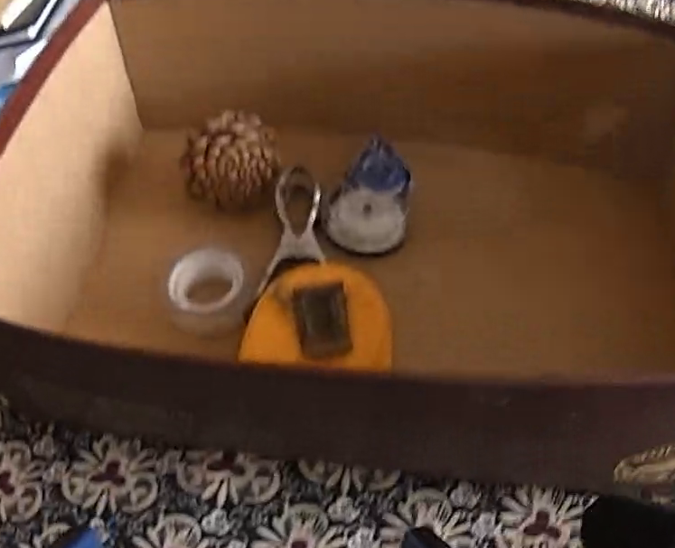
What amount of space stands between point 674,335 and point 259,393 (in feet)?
0.73

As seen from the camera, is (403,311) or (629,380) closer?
(629,380)

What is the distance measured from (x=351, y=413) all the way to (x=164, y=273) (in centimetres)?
16.1

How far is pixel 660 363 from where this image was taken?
30.0 centimetres

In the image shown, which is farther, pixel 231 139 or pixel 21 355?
pixel 231 139

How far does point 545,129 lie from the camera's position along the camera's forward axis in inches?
14.41

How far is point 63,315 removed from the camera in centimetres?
30.8

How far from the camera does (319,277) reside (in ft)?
0.95

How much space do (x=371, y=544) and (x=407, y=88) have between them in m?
0.24

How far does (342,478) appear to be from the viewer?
0.27 metres

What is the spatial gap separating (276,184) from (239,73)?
0.07m

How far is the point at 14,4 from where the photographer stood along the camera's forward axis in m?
0.51

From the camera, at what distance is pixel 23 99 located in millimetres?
262

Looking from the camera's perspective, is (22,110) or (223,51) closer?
(22,110)

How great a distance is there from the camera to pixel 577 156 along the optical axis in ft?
1.24

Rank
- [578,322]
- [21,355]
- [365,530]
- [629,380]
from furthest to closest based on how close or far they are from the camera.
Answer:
[578,322]
[365,530]
[21,355]
[629,380]

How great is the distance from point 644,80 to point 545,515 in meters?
0.23

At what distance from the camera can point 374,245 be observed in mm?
335

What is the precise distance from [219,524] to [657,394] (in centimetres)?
17.5

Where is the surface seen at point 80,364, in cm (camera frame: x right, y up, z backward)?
(-8.1, -2.7, -20.1)

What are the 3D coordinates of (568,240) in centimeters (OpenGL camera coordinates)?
(12.4, 2.0, -34.6)

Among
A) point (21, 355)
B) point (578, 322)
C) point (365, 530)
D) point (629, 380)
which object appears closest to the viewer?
point (629, 380)

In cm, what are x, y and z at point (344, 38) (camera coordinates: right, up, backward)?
(0.6, 12.4, -33.9)
